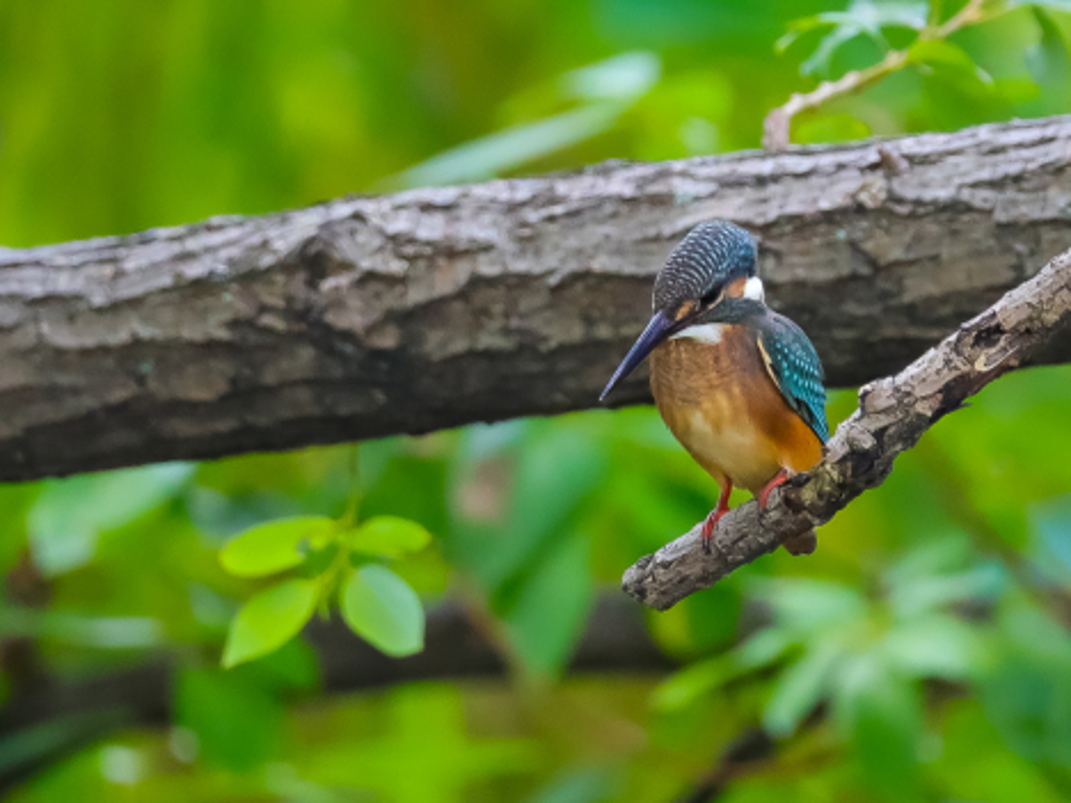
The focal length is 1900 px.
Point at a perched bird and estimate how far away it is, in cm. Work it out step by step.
Location: (731, 371)
Edge pixels: (687, 234), (792, 554)
Apparent span = √((792 - 687)² + (554 - 234)²) = 337 px
Real span ≈ 12.0 cm
Depth = focal length × real span / apparent span = 1900 × 12.0 / 337 = 67.7 cm
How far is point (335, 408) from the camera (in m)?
0.996
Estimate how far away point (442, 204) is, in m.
1.000
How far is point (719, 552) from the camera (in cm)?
60.9
